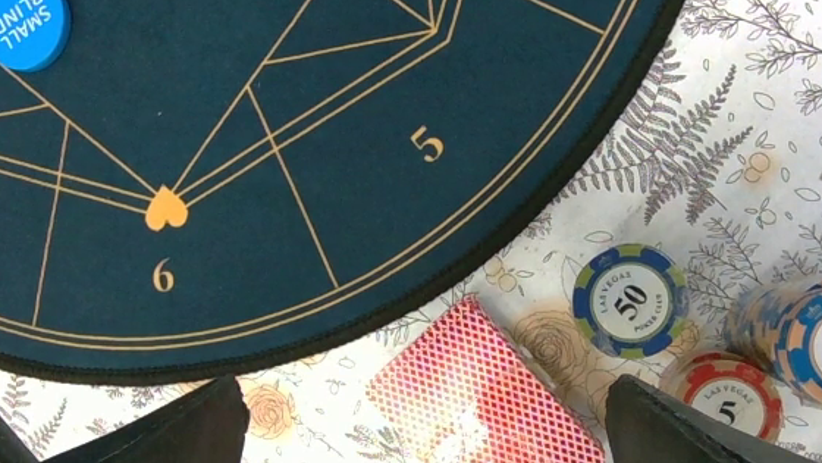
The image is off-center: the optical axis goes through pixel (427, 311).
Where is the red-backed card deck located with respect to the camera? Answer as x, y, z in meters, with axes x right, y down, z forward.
(0.034, 0.059, 0.277)

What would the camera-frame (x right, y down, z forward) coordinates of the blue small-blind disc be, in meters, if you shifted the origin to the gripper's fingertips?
(-0.207, -0.170, 0.175)

